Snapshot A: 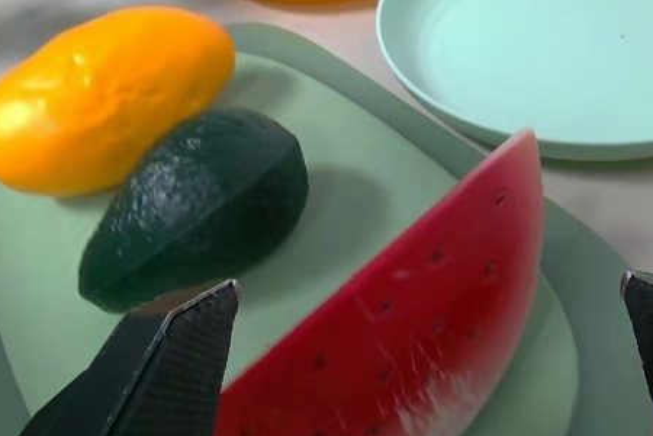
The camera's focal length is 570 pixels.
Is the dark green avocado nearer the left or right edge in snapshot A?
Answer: Left.
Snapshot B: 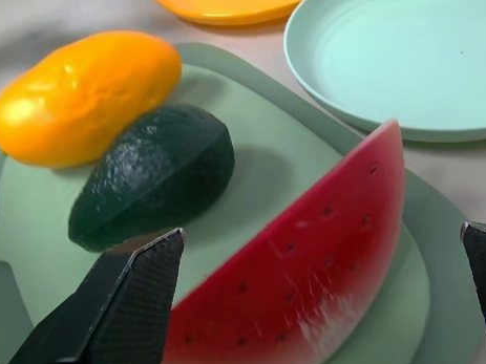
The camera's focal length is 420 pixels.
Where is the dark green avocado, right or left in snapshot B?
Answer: Left.
